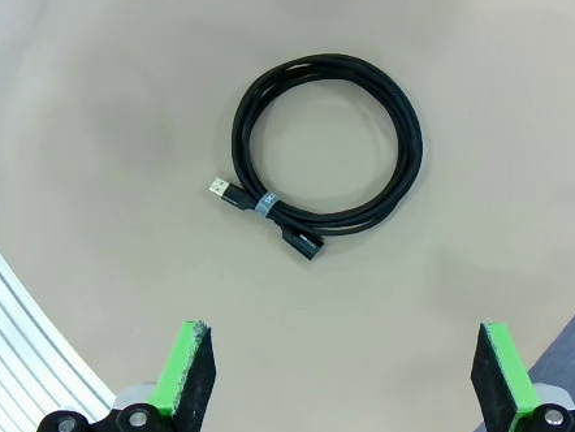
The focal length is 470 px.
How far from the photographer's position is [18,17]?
0.425 metres

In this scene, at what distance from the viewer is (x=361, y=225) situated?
0.360 metres

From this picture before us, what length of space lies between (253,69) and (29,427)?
1.824ft

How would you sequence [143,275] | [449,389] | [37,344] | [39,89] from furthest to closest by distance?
[37,344]
[39,89]
[143,275]
[449,389]

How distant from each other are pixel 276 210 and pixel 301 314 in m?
0.086

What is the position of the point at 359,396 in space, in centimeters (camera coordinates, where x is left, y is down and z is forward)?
(-5.7, 14.7, 36.2)

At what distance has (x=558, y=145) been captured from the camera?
360 millimetres

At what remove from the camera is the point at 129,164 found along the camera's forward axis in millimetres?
396

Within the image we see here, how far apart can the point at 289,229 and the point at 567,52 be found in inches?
11.96

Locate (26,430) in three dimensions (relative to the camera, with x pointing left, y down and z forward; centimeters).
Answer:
(37.2, 29.6, 54.3)

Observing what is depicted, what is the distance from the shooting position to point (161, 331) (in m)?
0.382

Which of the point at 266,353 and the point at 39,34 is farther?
the point at 39,34

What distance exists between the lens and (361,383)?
1.192 ft

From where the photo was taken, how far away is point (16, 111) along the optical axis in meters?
0.414

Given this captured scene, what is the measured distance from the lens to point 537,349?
13.77 inches

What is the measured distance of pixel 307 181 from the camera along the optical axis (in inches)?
14.93

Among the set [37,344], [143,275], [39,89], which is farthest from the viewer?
[37,344]

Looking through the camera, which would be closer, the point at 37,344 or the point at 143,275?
the point at 143,275

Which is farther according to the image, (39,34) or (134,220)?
(39,34)

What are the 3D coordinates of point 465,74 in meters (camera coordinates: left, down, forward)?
(-0.151, -0.122, 0.372)

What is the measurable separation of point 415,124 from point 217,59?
0.179 m

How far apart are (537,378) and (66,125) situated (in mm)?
1290

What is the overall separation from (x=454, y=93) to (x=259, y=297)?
9.30 inches
